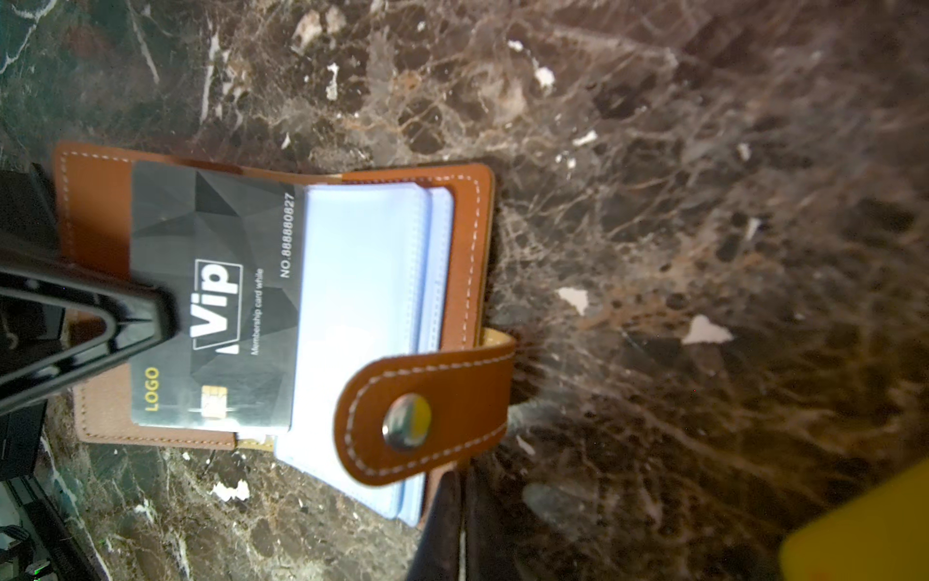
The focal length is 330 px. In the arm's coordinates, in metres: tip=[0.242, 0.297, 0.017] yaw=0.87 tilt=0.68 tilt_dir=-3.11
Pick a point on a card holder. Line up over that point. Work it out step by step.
Card holder: pixel (462, 376)
Spot straight below the gripper: (465, 479)
Offset right in the image ≈ 0.014 m
Offset up in the image ≈ 0.036 m
Image right, in the arm's axes = (cos(yaw), sin(yaw)) = (cos(0.87), sin(0.87)) = (0.645, 0.764)
Image up, in the arm's axes = (-sin(yaw), cos(yaw)) = (-0.764, 0.645)
Move = offset right · image right + offset up · image up = 0.014 · (0.645, 0.764) + 0.036 · (-0.764, 0.645) = (-0.018, 0.034) m
Goal = tip + move = (0.242, 0.297) + (-0.018, 0.034) = (0.224, 0.331) m
Distance to move = √((-0.018)² + 0.034²) = 0.038 m
Already lined up (within 0.02 m)? 0.038 ≥ 0.02, so no
